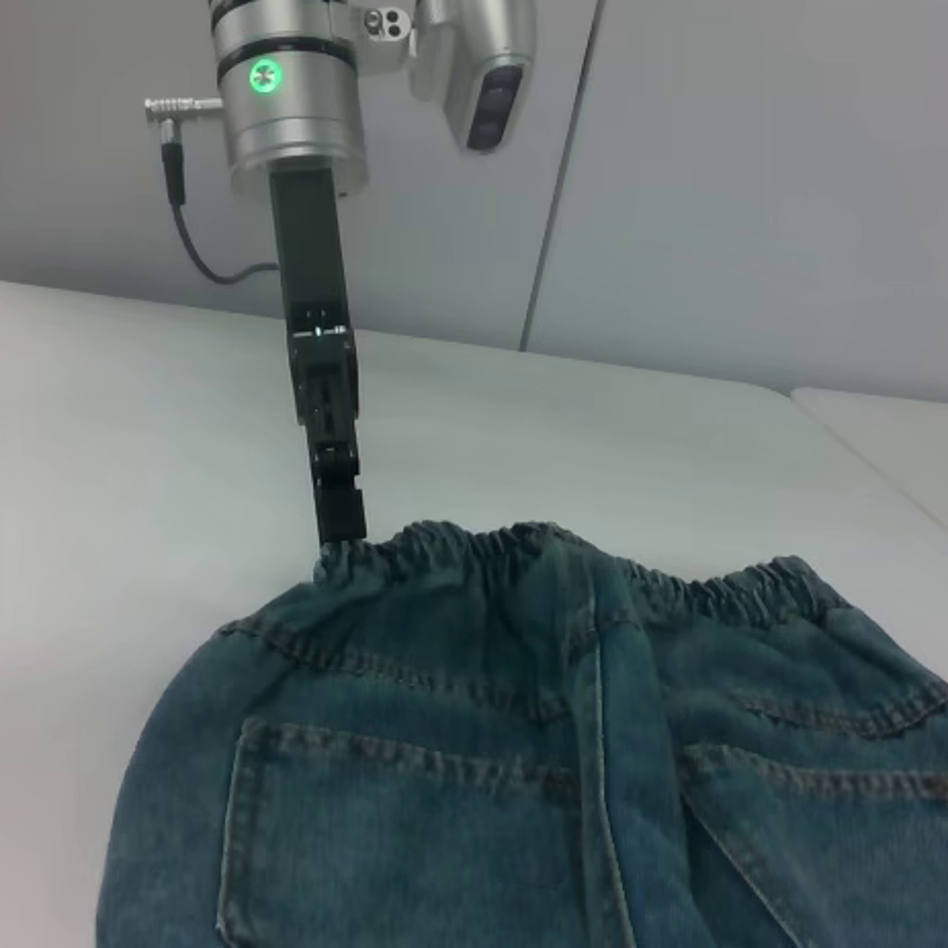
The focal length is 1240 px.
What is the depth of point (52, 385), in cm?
66.1
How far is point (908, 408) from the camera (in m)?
0.94
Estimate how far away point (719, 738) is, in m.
0.44
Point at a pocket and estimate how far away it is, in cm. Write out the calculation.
Location: (363, 840)
Opposite edges: (226, 834), (578, 834)
Size in the image = 578 - 226 = 352 px
Actual size ≈ 10.8 cm
Depth = focal length * actual size / size in the image = 1240 * 10.8 / 352 = 38.0 cm
